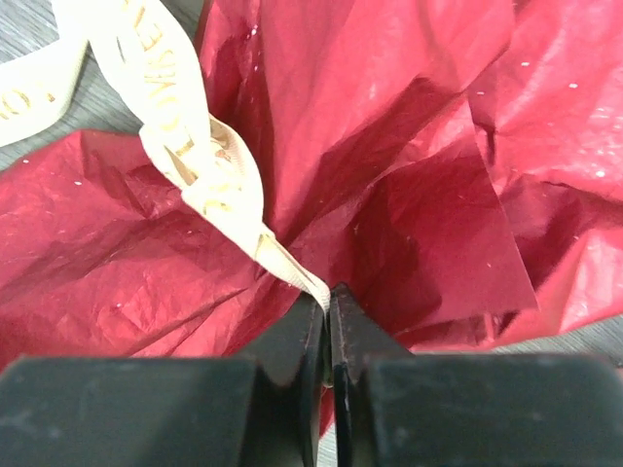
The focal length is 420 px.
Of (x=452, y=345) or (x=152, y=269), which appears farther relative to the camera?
(x=152, y=269)

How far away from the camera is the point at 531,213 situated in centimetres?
16.7

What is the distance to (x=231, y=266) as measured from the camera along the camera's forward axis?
0.169 m

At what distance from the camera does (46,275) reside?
0.159 m

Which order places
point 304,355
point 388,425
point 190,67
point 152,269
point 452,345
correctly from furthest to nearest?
point 152,269 → point 452,345 → point 190,67 → point 304,355 → point 388,425

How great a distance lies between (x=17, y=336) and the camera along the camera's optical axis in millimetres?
158

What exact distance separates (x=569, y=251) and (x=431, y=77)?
8.8 centimetres

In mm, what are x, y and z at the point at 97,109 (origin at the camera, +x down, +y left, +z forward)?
(-48, 82, 167)

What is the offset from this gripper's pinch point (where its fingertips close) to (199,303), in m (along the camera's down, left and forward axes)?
(0.007, 0.049, 0.018)

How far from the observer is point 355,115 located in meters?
0.124

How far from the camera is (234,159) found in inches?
5.06

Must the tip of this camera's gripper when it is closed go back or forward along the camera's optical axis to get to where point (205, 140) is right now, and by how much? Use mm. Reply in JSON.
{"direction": "back", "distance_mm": 27}

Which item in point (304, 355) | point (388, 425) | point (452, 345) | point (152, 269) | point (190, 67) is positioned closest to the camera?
point (388, 425)

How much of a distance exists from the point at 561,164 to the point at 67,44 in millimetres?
198

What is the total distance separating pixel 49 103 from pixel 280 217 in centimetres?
10.1

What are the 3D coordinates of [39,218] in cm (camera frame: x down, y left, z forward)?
(-0.5, 9.8, 15.7)

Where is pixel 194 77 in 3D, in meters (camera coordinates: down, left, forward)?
(-0.042, 0.031, 0.115)

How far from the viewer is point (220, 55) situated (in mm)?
162

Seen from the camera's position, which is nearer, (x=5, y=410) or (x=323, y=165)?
(x=5, y=410)

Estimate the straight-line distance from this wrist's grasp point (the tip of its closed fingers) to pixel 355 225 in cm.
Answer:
4.6

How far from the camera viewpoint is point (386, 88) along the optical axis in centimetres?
12.1

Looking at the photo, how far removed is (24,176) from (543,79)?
0.200 m

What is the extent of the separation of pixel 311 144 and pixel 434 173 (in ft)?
0.203

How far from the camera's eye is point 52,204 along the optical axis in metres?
0.158

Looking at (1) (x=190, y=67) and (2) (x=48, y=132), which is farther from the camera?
(2) (x=48, y=132)

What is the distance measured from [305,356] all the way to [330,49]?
86 millimetres

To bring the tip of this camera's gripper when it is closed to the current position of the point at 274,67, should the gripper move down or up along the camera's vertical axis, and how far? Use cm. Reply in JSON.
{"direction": "up", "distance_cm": 7.4}
